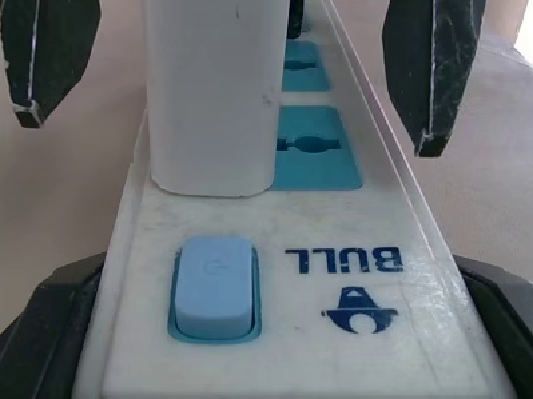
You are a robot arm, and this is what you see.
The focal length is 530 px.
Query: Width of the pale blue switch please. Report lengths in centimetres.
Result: 1.1
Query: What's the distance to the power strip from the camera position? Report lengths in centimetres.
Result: 7.5
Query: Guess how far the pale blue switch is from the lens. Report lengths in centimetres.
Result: 7.4
